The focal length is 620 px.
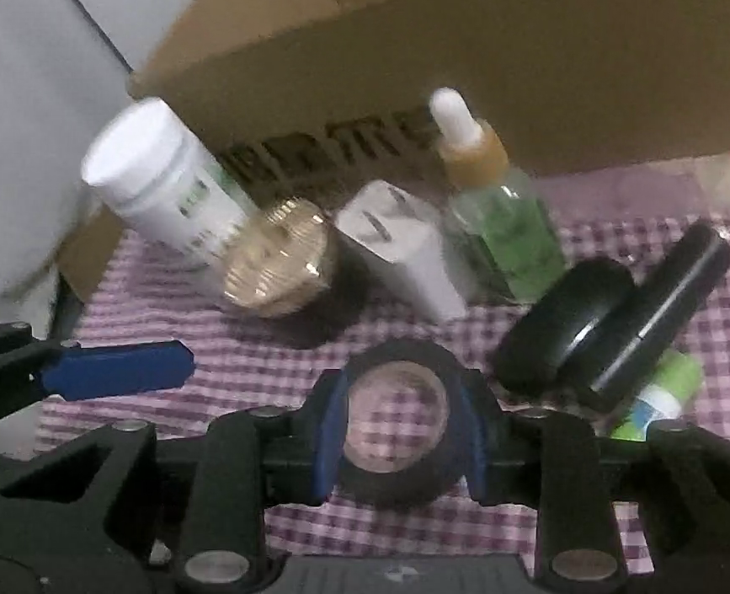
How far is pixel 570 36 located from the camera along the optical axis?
0.201 metres

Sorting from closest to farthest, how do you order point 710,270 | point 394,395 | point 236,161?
1. point 710,270
2. point 394,395
3. point 236,161

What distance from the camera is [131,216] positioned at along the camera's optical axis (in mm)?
261

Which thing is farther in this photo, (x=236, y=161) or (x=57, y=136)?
(x=57, y=136)

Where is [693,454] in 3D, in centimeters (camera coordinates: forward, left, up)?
(8.0, -4.6, -2.4)

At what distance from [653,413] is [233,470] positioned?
14.6cm

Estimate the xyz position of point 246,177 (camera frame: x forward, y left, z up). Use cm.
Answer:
(31.7, 6.1, 6.0)

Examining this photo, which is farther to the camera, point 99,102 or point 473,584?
point 99,102

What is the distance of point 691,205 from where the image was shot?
0.741ft

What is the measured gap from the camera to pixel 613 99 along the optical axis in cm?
22.1

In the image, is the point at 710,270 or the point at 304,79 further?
the point at 304,79

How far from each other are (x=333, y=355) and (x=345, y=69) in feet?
0.395

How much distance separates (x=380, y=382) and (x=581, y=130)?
0.129 meters

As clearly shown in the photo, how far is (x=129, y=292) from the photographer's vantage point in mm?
379

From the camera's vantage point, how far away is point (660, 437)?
8.7 cm

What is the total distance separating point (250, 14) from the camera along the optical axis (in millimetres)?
352

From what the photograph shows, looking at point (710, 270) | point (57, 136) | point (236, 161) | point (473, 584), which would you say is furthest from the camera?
point (57, 136)

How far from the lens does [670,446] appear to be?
84mm

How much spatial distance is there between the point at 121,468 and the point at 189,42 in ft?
0.923

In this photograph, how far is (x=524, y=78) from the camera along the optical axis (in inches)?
8.82

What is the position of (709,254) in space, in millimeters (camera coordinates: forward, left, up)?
(194, -118, 12)

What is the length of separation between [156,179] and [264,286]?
0.210 ft

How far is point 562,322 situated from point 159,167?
0.171 metres
